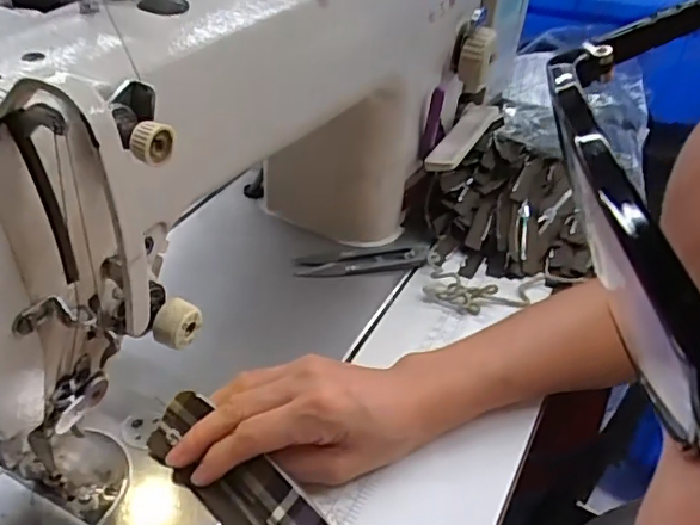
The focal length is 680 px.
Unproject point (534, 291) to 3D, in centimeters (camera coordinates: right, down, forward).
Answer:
(13.8, 2.2, 50.7)

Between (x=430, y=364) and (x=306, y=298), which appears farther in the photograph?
(x=306, y=298)

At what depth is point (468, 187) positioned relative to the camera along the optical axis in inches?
21.96

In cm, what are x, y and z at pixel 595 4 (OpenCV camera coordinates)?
(27.0, -28.4, 74.5)

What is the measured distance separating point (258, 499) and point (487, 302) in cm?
22.7

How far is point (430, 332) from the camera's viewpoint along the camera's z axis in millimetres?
468

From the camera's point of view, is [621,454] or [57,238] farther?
[621,454]

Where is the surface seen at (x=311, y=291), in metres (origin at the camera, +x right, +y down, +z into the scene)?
(-0.029, 0.022, 0.503)

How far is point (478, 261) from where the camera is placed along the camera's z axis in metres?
0.531

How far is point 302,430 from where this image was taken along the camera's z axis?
337 millimetres

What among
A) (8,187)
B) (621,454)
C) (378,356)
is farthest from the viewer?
(621,454)

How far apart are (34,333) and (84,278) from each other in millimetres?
27

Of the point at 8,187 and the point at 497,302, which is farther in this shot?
the point at 497,302

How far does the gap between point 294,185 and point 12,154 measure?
1.063ft

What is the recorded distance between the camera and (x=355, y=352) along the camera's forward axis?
44.8cm

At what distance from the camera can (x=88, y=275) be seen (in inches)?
10.03

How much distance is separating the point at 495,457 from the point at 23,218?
0.942 feet

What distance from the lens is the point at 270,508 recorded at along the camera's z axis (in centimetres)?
34.1

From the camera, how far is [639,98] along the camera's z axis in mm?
703

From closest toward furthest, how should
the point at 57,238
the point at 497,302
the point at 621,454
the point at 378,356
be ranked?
the point at 57,238, the point at 378,356, the point at 497,302, the point at 621,454

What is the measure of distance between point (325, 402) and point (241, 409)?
0.150 feet

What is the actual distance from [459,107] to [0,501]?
17.71 inches

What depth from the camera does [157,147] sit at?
22.7 cm
